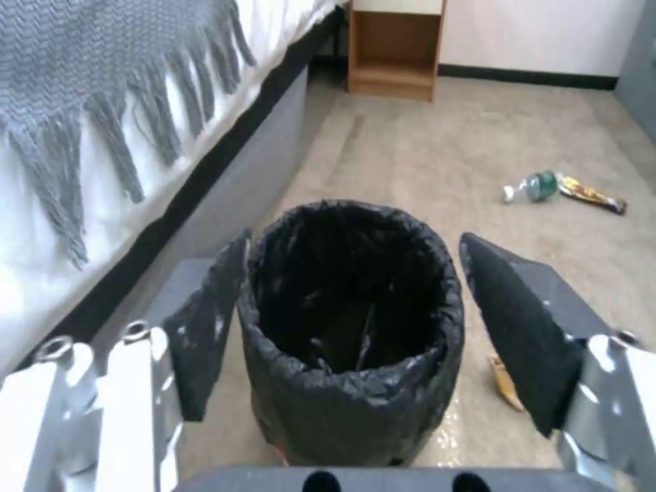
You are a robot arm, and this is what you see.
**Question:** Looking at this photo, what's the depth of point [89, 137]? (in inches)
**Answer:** The distance from the camera to point [89, 137] is 13.2 inches.

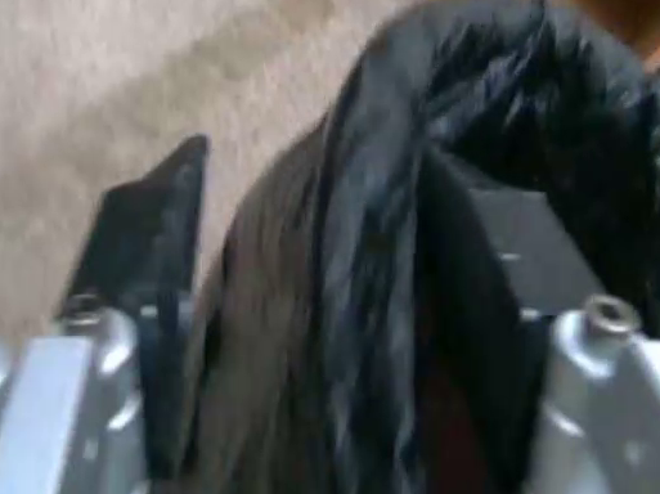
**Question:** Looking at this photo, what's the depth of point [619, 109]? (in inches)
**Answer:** The distance from the camera to point [619, 109] is 8.2 inches.

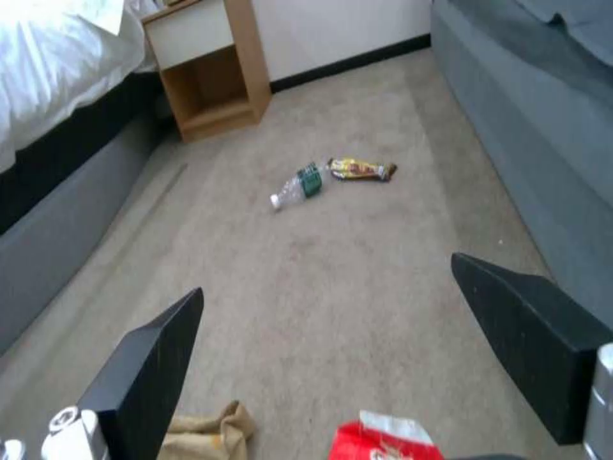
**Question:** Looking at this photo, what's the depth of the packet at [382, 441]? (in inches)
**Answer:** The distance from the camera to the packet at [382, 441] is 14.7 inches.

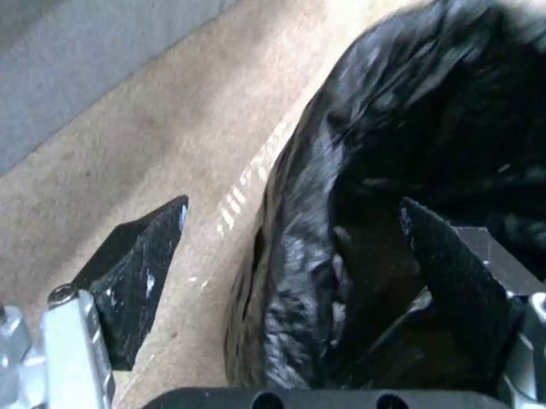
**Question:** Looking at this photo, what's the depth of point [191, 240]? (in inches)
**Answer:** The distance from the camera to point [191, 240] is 13.5 inches.

